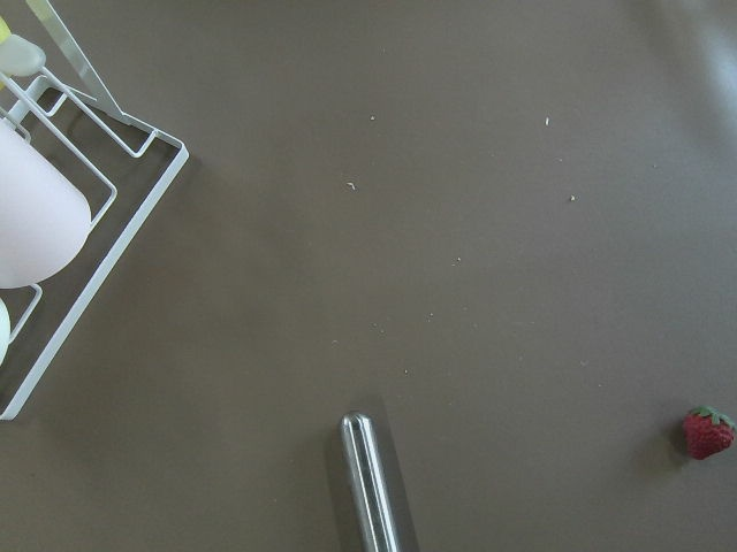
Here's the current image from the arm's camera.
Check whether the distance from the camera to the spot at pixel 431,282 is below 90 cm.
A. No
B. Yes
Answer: B.
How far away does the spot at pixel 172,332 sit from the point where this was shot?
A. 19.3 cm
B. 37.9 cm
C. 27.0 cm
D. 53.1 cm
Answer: B.
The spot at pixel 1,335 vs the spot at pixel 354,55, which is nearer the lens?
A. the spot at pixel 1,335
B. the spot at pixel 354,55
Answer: A.
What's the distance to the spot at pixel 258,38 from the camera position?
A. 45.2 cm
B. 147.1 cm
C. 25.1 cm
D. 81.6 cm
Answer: A.
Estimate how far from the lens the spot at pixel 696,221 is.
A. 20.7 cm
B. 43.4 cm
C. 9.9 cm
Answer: B.
